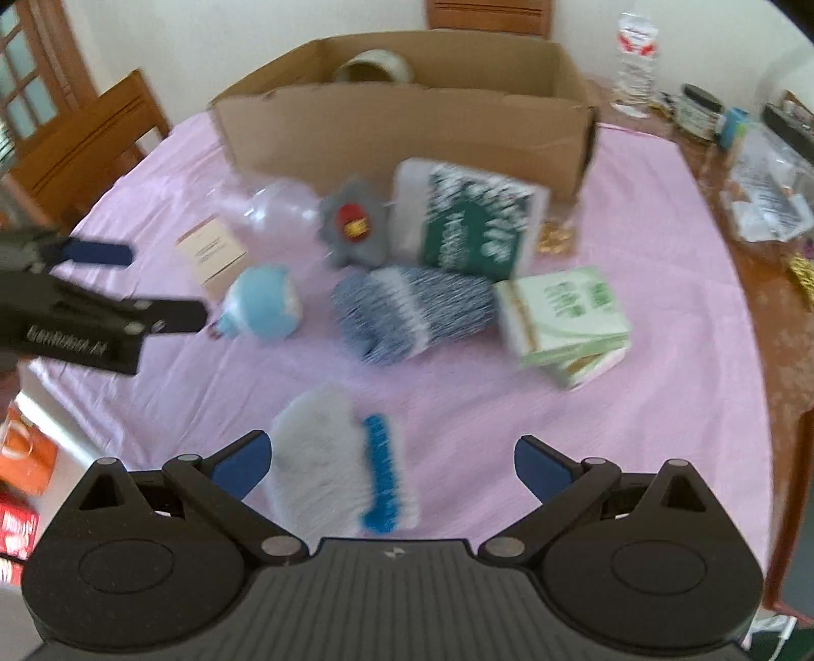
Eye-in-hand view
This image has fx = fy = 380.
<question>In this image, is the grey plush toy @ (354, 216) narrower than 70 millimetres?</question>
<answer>Yes.</answer>
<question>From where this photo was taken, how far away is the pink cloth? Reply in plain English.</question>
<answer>The distance between the lens and the pink cloth is 179 millimetres.</answer>
